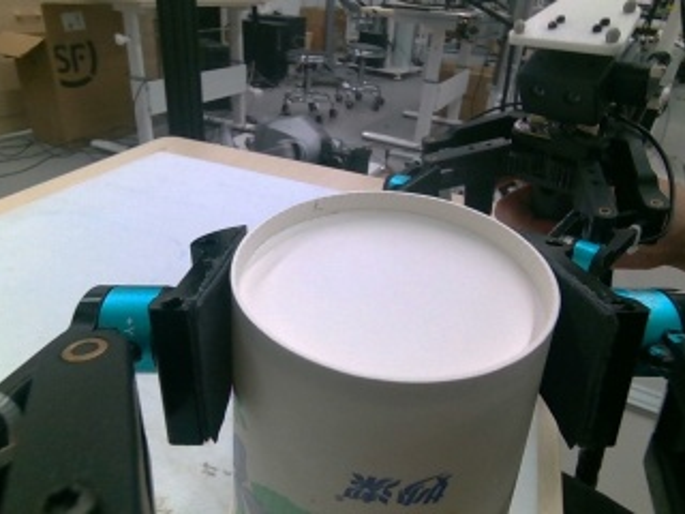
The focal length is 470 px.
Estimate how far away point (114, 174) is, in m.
0.558
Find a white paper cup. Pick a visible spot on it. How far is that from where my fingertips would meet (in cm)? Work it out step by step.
Where the fingertips would meet: at (373, 287), depth ≈ 11.4 cm
White paper cup: at (394, 294), depth ≈ 8.3 cm
Ahead = object depth − fingertip depth = 8.3 − 11.4 = -3.1 cm
Right of the fingertips ≈ 0.1 cm
Down from the fingertips ≈ -0.1 cm
Distance = √(ahead² + right² + down²) = √((-3.1)² + 0.1² + (-0.1)²) = 3.1 cm
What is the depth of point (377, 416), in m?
0.065
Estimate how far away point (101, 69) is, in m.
2.343
